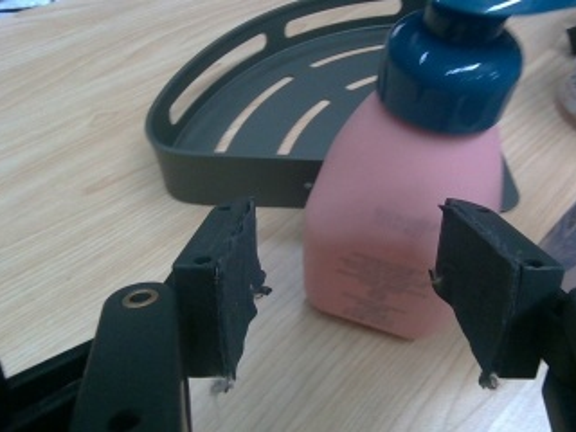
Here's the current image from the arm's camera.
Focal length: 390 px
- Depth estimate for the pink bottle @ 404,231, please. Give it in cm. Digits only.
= 11.8
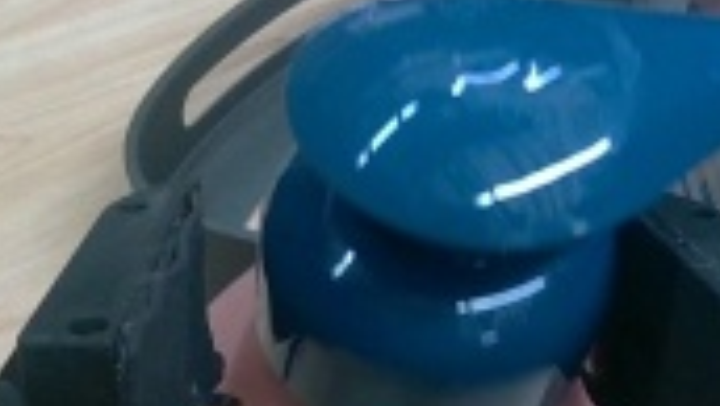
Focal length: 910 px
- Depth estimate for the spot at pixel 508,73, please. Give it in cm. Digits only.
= 7.9
